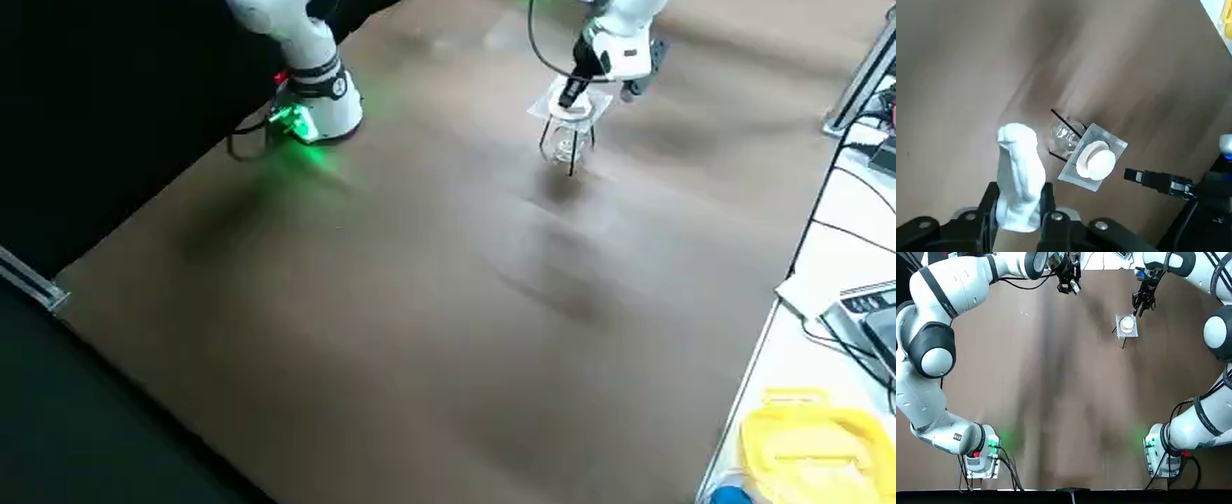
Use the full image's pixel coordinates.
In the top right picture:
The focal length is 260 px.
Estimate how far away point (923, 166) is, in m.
0.481
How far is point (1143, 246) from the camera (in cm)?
9.0
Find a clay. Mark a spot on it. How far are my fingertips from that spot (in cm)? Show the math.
Where the fingertips would meet: at (1021, 197), depth ≈ 15.6 cm
Clay: at (1019, 176), depth ≈ 13.5 cm
Ahead = object depth - fingertip depth = 13.5 - 15.6 = -2.1 cm
Right of the fingertips ≈ 0.0 cm
Down from the fingertips ≈ -1.8 cm
Straight-line distance = √(ahead² + right² + down²) = √((-2.1)² + 0.0² + (-1.8)²) = 2.8 cm
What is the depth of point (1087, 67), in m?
0.573
